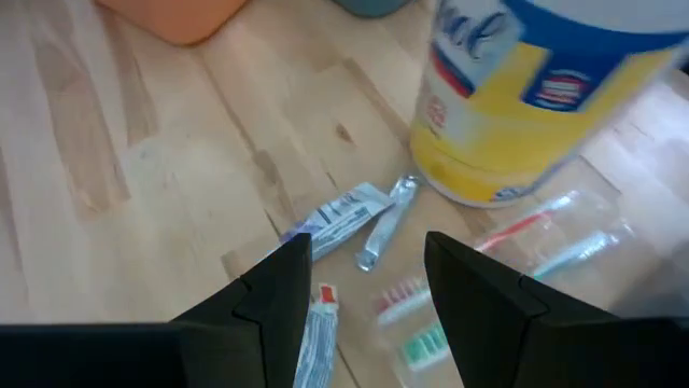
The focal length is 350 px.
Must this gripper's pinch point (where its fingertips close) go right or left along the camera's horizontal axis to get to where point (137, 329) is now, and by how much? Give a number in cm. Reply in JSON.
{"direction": "left", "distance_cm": 3.1}

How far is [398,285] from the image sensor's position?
235mm

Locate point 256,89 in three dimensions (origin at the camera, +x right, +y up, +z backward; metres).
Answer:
(-0.076, 0.091, -0.309)

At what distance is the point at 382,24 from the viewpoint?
1.091 feet

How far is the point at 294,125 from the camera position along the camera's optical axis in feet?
0.956

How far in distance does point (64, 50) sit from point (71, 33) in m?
0.021

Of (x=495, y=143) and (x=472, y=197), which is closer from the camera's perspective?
(x=495, y=143)

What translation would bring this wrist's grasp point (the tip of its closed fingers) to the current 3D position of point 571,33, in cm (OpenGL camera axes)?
(6.5, 7.1, -0.5)

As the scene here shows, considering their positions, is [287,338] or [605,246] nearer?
[287,338]

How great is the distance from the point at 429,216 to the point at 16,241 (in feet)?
1.016

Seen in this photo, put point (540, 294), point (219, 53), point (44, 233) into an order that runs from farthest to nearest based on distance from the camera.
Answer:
point (219, 53), point (44, 233), point (540, 294)

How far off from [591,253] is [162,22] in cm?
38.5

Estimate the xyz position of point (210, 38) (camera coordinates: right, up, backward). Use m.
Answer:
(-0.128, 0.150, -0.336)

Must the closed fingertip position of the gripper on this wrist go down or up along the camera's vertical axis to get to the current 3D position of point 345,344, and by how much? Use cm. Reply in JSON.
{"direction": "down", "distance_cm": 7.8}

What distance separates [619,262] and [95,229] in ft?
1.236

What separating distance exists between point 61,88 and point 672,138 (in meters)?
0.522

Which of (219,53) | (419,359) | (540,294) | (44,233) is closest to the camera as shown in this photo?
(540,294)

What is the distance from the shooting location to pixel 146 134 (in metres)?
0.296

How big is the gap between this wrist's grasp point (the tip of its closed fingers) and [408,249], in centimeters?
14.2

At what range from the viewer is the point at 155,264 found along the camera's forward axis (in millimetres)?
250

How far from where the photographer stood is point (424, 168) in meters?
0.253

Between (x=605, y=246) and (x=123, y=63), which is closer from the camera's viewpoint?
(x=605, y=246)

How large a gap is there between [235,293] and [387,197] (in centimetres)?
18.9

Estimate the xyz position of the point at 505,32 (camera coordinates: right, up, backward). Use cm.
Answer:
(6.0, 5.9, -12.8)

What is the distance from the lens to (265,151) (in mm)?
283

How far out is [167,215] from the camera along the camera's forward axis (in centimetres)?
26.5

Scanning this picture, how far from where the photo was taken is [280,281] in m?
0.073
